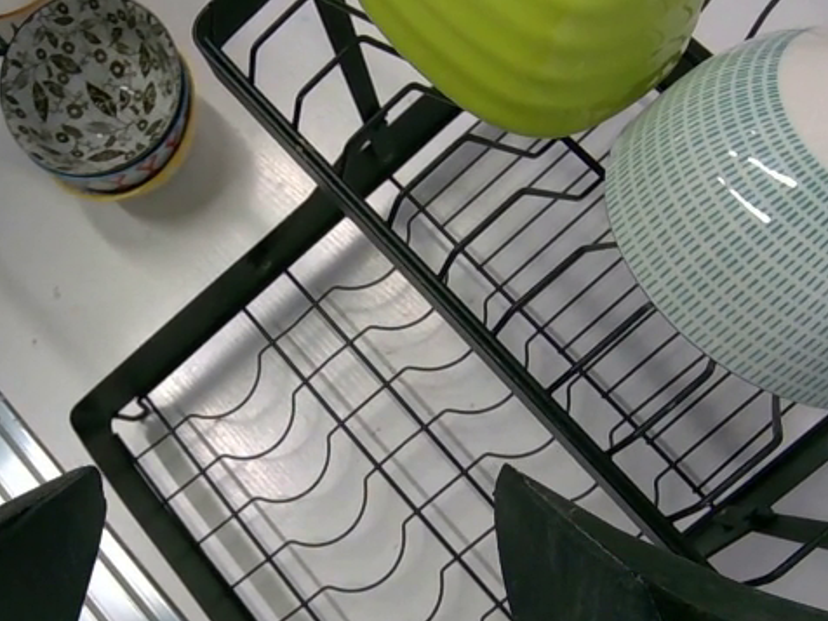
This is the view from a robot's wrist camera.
Input: Left or right of the claw is the dark leaf-patterned bowl at (91,72)?
Output: left
Input: What's the depth to the dark leaf-patterned bowl at (91,72)? Measure in millimetres. A rough figure will do. Just the number.
Output: 468
